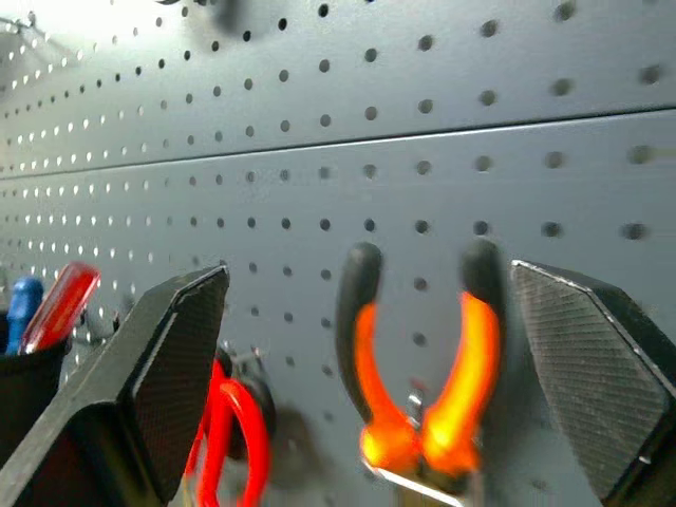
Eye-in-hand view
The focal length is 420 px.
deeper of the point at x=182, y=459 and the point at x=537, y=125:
the point at x=537, y=125
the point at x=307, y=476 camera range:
23.2 centimetres
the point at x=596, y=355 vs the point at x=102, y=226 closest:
the point at x=596, y=355
